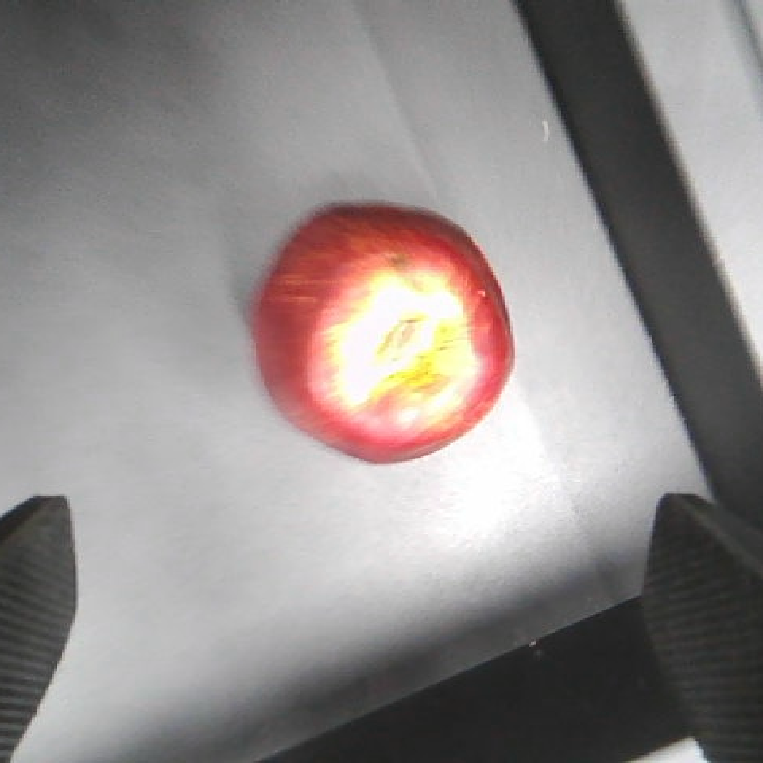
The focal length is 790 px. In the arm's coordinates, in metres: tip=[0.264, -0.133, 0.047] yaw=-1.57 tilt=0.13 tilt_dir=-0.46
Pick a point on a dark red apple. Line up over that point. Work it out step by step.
Dark red apple: at (383, 334)
Spot straight below the gripper: (343, 404)
Offset right in the picture ≈ 0.009 m
Offset up in the picture ≈ 0.019 m
Picture right, in the arm's axes = (cos(yaw), sin(yaw)) = (cos(-1.57), sin(-1.57)) = (0.001, -1.000)
Picture up, in the arm's axes = (-sin(yaw), cos(yaw)) = (1.000, 0.001)
Move = offset right · picture right + offset up · picture up = 0.009 · (0.001, -1.000) + 0.019 · (1.000, 0.001) = (0.019, -0.009) m
Target = tip + move = (0.264, -0.133) + (0.019, -0.009) = (0.283, -0.142) m
Distance to move = √(0.019² + (-0.009)²) = 0.021 m
Lined up before the move (within 0.02 m)? 0.021 ≥ 0.02, so no
